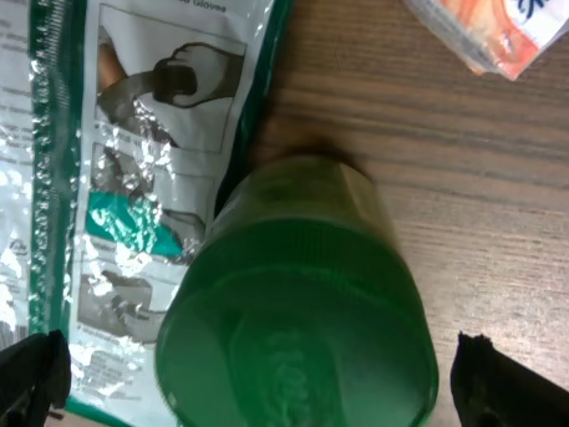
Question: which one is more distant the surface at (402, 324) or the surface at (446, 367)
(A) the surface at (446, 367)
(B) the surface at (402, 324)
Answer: (A) the surface at (446, 367)

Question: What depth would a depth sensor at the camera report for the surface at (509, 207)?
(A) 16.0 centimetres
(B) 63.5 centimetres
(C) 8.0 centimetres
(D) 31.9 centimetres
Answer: (A) 16.0 centimetres

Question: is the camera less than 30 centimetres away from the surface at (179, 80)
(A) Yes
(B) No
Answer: (A) Yes

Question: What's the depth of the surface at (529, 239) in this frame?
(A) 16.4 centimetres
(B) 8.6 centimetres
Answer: (A) 16.4 centimetres

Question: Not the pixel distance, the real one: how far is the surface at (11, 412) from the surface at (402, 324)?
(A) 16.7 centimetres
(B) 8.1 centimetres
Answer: (B) 8.1 centimetres

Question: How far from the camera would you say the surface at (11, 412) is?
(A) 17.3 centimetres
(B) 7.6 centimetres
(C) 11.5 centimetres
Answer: (B) 7.6 centimetres

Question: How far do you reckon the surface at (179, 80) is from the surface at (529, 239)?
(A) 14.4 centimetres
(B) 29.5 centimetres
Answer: (A) 14.4 centimetres

